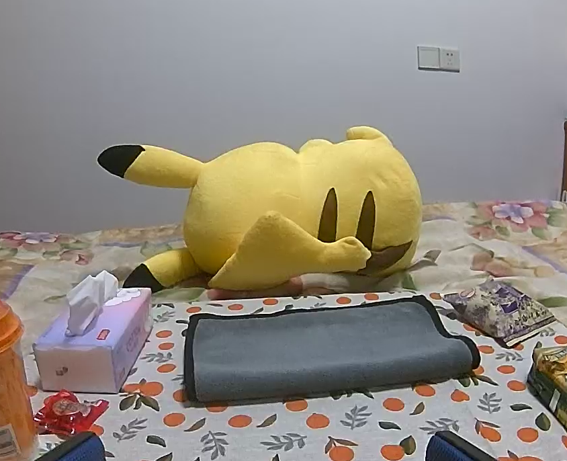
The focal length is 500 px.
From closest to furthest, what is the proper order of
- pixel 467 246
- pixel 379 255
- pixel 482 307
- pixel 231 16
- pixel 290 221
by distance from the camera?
pixel 482 307 → pixel 290 221 → pixel 379 255 → pixel 467 246 → pixel 231 16

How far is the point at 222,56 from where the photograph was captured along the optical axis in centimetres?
171.6

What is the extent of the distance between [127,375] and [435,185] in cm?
163.0

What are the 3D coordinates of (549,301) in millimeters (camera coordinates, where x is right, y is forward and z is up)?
(415, 696, -95)

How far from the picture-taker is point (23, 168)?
1.740 metres

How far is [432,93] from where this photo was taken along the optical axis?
180.6cm

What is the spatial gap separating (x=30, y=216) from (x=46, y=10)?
80.7 cm

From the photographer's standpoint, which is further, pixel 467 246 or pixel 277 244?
pixel 467 246

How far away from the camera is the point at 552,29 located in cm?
175.5

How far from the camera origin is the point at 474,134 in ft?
6.090

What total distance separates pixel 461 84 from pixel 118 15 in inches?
50.83

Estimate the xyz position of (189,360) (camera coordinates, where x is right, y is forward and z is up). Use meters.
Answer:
(-0.097, 0.496, -0.132)

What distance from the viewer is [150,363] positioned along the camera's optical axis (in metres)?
0.524

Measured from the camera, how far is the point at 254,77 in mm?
1747

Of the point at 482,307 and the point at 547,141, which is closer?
the point at 482,307

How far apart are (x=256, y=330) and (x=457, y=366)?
232mm

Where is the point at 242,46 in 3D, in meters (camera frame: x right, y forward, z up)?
(-0.141, 1.713, 0.665)

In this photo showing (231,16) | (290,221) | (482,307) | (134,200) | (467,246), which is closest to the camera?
(482,307)

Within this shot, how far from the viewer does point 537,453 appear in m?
0.354

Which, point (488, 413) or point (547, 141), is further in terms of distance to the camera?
point (547, 141)

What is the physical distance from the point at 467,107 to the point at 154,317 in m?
1.594

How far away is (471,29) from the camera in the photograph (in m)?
1.749

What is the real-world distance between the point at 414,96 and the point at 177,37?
88.5 cm
